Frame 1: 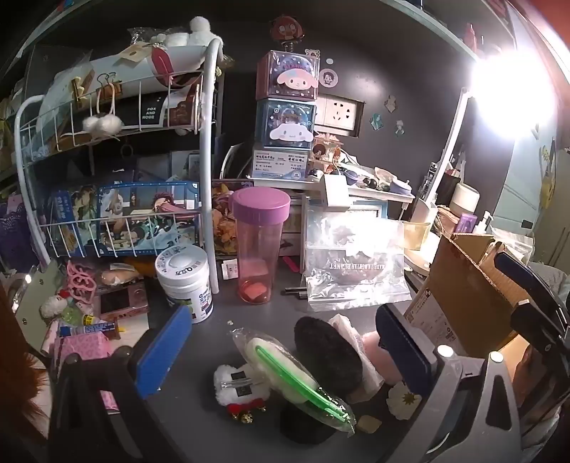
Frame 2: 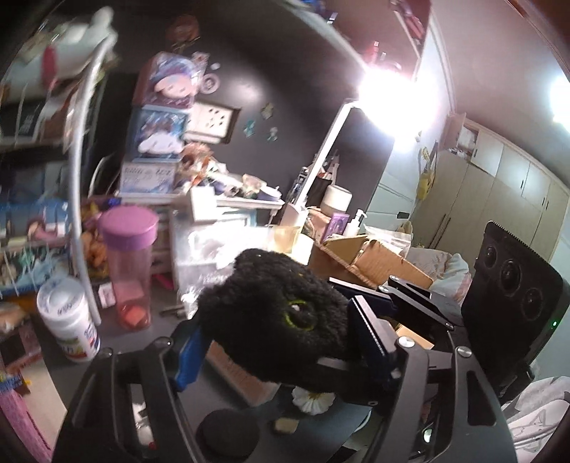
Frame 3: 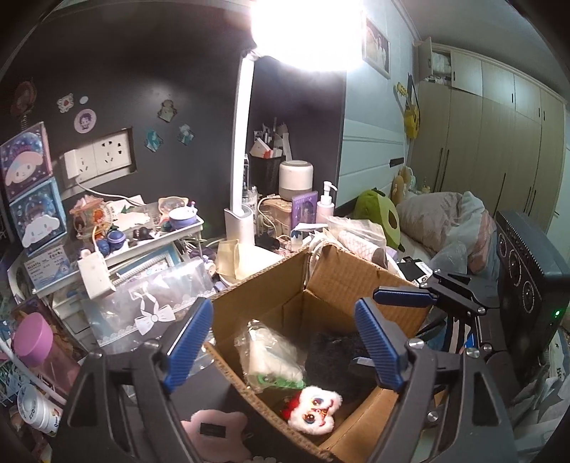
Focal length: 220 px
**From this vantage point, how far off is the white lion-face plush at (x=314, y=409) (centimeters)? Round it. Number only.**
19

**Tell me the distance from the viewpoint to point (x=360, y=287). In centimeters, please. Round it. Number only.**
23

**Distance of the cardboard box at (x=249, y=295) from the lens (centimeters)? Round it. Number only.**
20

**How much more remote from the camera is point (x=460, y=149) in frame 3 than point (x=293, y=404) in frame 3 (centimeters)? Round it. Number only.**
148

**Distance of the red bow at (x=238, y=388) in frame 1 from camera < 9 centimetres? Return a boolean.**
False

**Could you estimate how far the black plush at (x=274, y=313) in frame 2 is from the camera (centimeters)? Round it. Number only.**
9

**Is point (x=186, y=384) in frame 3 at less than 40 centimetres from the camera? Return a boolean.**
True

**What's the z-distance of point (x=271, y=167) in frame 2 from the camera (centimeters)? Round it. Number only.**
64

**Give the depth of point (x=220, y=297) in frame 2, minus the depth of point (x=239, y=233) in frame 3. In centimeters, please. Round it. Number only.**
-35

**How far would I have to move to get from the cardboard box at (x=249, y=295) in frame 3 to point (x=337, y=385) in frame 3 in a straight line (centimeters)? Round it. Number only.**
15

